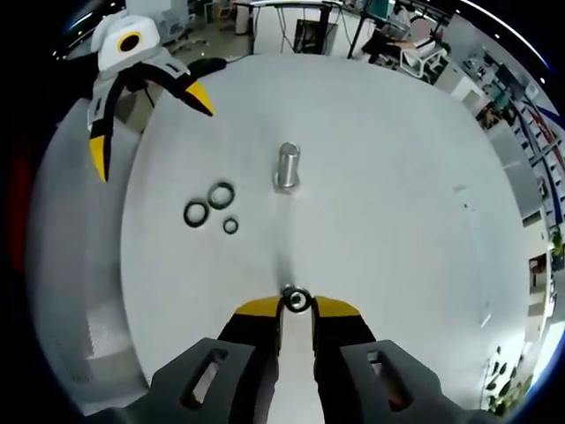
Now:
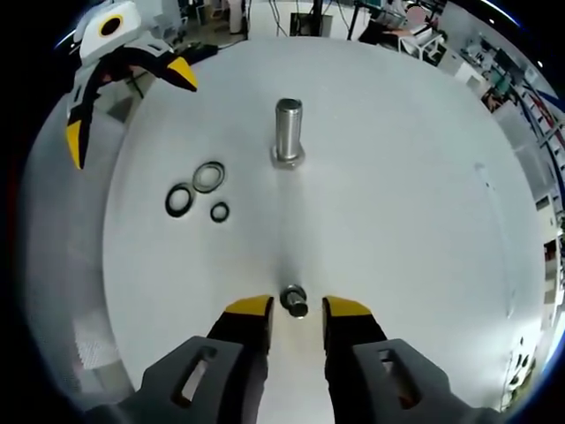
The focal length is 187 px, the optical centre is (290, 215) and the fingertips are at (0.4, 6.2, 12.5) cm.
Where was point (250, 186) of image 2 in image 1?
[255, 206]
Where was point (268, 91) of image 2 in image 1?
[273, 114]
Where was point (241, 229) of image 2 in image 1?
[248, 241]
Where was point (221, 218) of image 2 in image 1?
[231, 231]
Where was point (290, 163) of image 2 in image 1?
[288, 190]
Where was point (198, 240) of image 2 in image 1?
[211, 250]
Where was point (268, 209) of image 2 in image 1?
[270, 226]
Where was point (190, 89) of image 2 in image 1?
[206, 113]
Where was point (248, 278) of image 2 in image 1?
[252, 280]
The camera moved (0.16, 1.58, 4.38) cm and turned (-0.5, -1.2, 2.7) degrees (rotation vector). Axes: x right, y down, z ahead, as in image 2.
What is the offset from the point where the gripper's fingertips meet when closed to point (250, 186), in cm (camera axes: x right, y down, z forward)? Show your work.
In image 1: (255, 206)
Lens distortion: small
Without the rotation = (255, 206) rotated by (0.5, 1.2, -2.7) degrees = (259, 206)
Parallax in y = 206 − 186 = 20 px
Pixels from centre = 206 − 215 = -9 px
Depth = (focal length × move down − pixels from centre × move ahead) ÷ parallax = (187 × 1.58 − (-9) × 4.38) ÷ 20 = (295.46 − (-39.42)) ÷ 20 = 334.88 ÷ 20 = 16.7 cm
Right of the camera = (x − centre x) × depth ÷ focal length = (250 − 290) × 16.7 ÷ 187 = -3.6 cm
Down from the camera = (y − centre y) × depth ÷ focal length = (186 − 215) × 16.7 ÷ 187 = -2.6 cm
From the fingertips = (right, down, depth) − fingertips = (-3.6, -2.6, 16.7) − (0.4, 6.2, 12.5) = (-4.0, -8.8, 4.2) cm
Between the fingers? no
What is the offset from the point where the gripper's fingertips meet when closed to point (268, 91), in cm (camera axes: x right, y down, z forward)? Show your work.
In image 1: (273, 114)
Lens distortion: too large to triangulate
Depth ≈ 21.4 cm
Right of the camera ≈ -3.0 cm
Down from the camera ≈ -17.0 cm
From the fingertips = (right, down, depth) − fingertips = (-3.0, -17.0, 21.4) − (0.4, 6.2, 12.5) = (-3.4, -23.2, 8.9) cm
Between the fingers? no
